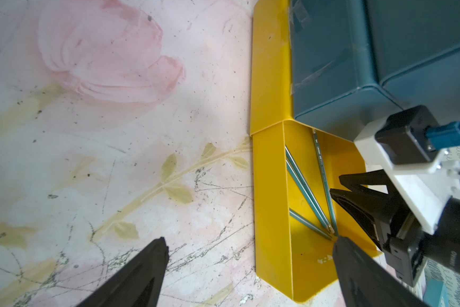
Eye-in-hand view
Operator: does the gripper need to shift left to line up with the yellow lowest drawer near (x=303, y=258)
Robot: No
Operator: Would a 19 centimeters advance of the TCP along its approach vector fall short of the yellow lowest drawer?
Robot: No
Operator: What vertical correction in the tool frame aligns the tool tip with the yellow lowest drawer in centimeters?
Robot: 14.9 centimeters down.
